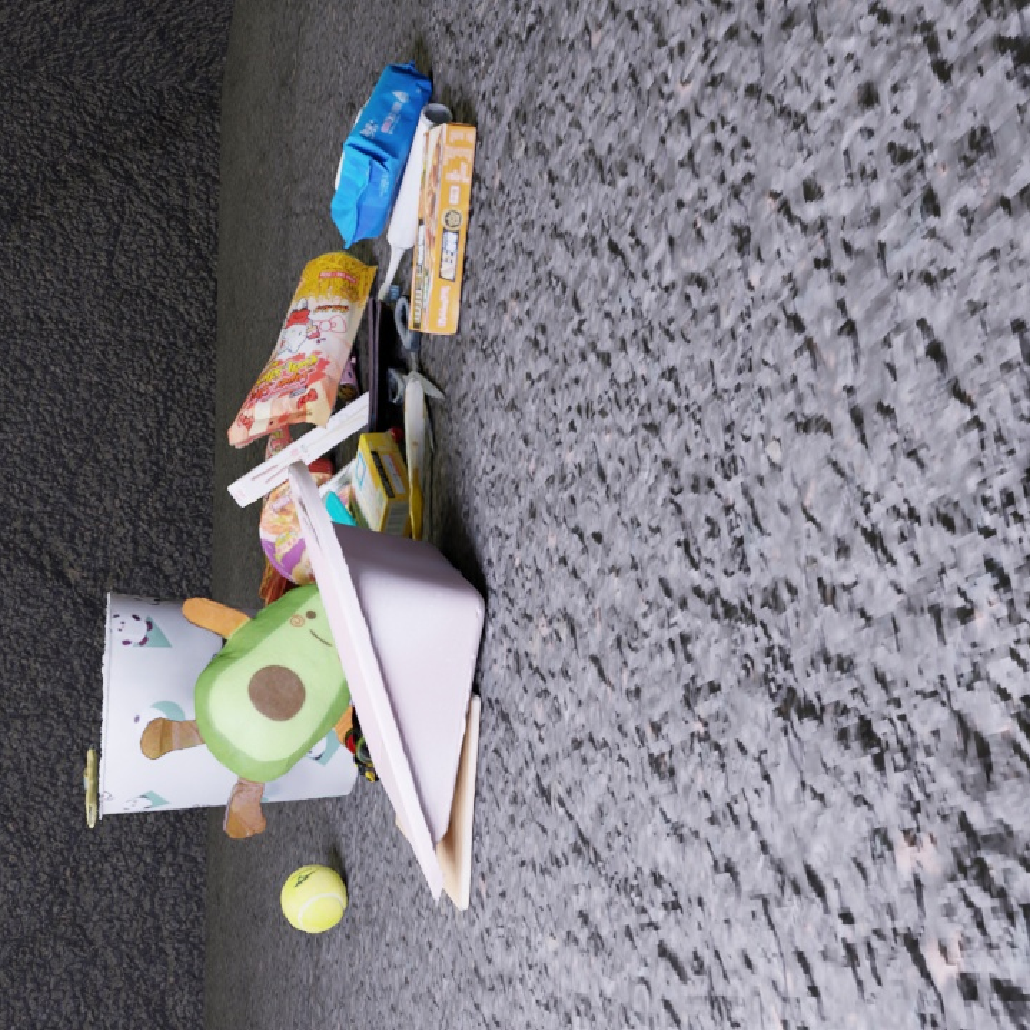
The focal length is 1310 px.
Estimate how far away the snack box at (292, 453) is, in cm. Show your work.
Edges: (234, 498), (370, 405)
True span ~ 16.0 cm
Span in pixels = sqrt((370 - 234)**2 + (498 - 405)**2) = 165 px
Depth = focal length * true span / span in pixels = 1310 * 16.0 / 165 = 127.0 cm
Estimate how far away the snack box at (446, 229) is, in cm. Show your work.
Edges: (453, 122), (431, 334)
True span ~ 16.3 cm
Span in pixels = sqrt((453 - 431)**2 + (334 - 122)**2) = 213 px
Depth = focal length * true span / span in pixels = 1310 * 16.3 / 213 = 100.2 cm
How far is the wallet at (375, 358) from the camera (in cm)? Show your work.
Edges: (375, 297), (380, 429)
True span ~ 12.1 cm
Span in pixels = sqrt((380 - 375)**2 + (429 - 297)**2) = 132 px
Depth = focal length * true span / span in pixels = 1310 * 12.1 / 132 = 120.1 cm
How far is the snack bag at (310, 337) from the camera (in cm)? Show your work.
Edges: (335, 251), (242, 447)
True span ~ 21.4 cm
Span in pixels = sqrt((335 - 242)**2 + (447 - 251)**2) = 217 px
Depth = focal length * true span / span in pixels = 1310 * 21.4 / 217 = 129.2 cm
